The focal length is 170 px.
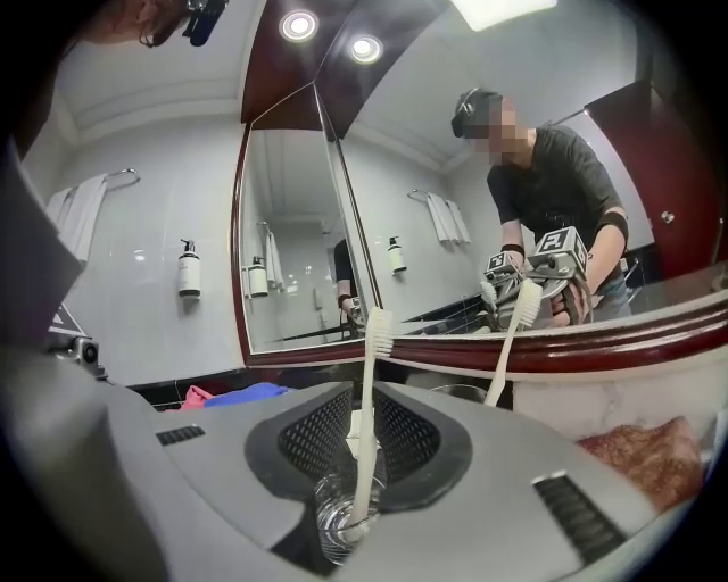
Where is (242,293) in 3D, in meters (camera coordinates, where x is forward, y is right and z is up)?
(0.441, -0.360, 0.002)

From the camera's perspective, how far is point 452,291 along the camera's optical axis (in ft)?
3.377

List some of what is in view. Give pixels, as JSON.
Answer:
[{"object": "glass cup", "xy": [338, 522]}]

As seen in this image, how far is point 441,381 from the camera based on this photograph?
187 millimetres

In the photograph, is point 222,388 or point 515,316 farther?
point 222,388

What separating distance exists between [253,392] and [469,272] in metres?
1.448

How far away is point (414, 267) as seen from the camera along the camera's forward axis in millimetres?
870

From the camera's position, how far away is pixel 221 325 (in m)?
0.406

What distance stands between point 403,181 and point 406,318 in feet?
3.002

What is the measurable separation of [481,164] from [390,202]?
1.113 metres

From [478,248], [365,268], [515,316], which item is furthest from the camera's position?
[478,248]

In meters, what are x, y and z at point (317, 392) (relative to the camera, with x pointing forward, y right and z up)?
(0.088, -0.027, -0.056)

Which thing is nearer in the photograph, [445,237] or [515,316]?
[515,316]

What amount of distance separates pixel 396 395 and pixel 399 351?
166 millimetres

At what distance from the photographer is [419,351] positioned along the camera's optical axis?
215mm

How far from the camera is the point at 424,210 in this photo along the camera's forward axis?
3.486 ft

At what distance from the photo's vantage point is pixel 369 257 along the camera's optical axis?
733 millimetres

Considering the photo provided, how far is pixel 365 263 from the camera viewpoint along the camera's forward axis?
718 mm
